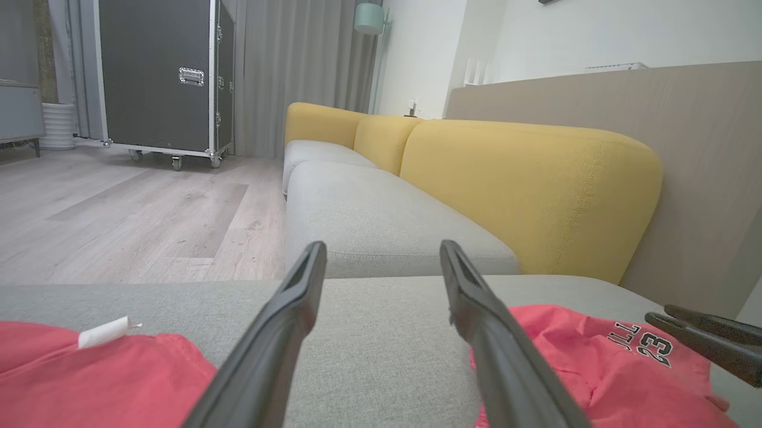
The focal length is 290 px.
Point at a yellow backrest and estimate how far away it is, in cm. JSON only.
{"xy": [554, 185], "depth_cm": 73.4}
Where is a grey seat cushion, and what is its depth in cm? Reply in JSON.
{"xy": [382, 224], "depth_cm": 70.4}
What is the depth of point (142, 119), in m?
1.993
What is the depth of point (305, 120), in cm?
256.7
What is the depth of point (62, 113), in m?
2.090
